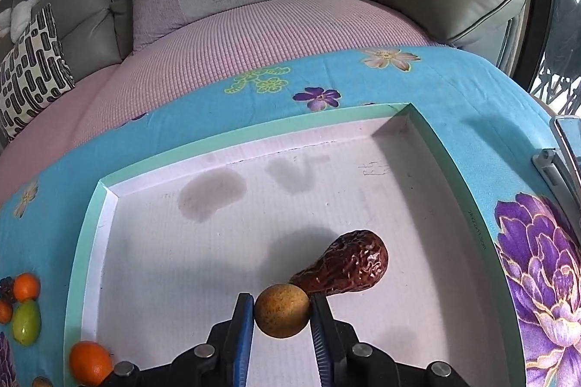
The width across the small round tan fruit near (282, 309) works out to 25 millimetres.
From where the picture was taken, the reddish wrinkled date near (345, 266) is about 130 millimetres away.
The small round tan fruit near (282, 309) sits 110 millimetres from the camera.
